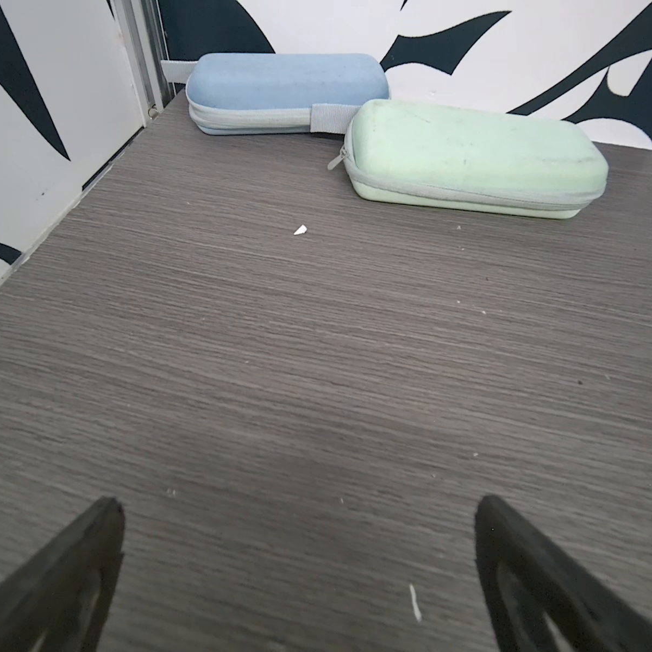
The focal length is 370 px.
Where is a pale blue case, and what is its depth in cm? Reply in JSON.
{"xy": [250, 93], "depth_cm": 30.8}
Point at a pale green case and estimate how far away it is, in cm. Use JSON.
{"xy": [424, 155], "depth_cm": 24.8}
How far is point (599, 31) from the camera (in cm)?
32.4
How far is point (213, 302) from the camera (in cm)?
21.7
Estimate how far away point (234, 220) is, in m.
0.27
